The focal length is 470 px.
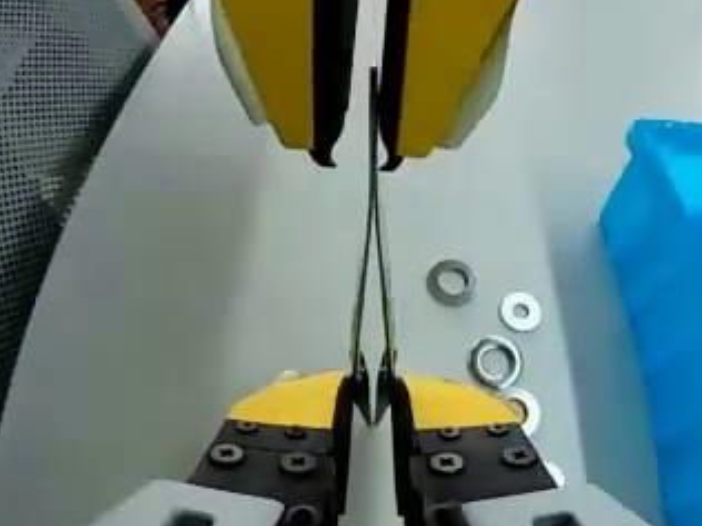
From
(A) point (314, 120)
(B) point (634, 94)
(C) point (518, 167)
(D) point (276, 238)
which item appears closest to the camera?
(A) point (314, 120)

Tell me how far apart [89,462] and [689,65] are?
42.4cm

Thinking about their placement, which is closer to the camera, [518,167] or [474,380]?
[474,380]

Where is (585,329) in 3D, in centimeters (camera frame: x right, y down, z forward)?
(8.7, 2.9, 16.2)

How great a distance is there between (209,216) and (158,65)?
124mm

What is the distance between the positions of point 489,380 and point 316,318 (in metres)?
0.064

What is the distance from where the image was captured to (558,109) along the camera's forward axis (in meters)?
0.227

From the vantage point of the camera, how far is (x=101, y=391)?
146mm

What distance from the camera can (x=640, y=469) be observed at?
0.132 meters

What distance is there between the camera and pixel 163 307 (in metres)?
0.165

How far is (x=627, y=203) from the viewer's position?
0.519ft

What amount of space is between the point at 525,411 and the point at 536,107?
6.39 inches

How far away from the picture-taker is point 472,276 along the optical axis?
173 millimetres

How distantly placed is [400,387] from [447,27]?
3.44 inches

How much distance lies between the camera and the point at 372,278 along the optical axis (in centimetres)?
17.4

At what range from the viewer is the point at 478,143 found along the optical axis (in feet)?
0.698

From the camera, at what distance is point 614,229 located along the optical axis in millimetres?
171

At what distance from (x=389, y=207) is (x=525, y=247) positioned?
0.058 m

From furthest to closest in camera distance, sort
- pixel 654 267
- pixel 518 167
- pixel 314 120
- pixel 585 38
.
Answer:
1. pixel 585 38
2. pixel 518 167
3. pixel 654 267
4. pixel 314 120

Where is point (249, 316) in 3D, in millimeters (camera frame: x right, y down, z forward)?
(-36, 20, 165)

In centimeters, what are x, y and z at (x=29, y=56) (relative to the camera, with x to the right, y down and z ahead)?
(-16.9, -9.5, 18.4)

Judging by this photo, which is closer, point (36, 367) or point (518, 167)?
point (36, 367)

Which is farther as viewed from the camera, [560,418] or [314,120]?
[560,418]
